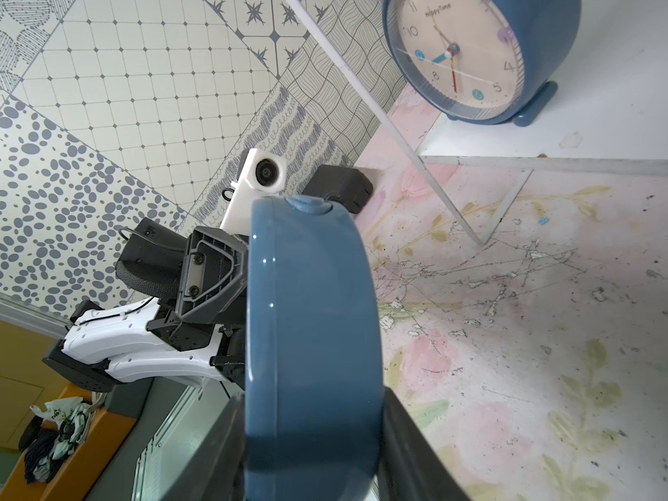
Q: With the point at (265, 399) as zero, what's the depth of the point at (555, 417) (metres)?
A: 0.187 meters
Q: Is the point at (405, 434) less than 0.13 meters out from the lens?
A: yes
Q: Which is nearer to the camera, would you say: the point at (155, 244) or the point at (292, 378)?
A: the point at (292, 378)
